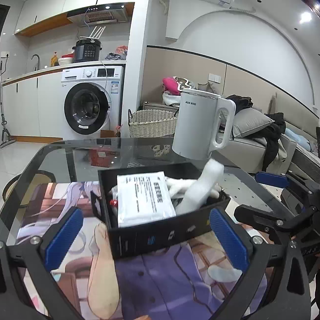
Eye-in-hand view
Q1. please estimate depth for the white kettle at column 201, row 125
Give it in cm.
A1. 45.5 centimeters

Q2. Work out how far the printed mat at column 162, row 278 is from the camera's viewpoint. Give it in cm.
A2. 15.2 centimeters

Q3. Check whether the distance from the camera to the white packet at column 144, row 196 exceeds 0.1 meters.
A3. yes

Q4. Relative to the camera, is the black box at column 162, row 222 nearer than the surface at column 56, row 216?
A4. yes

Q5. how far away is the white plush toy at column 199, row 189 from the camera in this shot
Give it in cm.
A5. 18.9 centimeters

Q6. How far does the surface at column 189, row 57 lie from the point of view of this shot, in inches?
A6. 60.6 inches

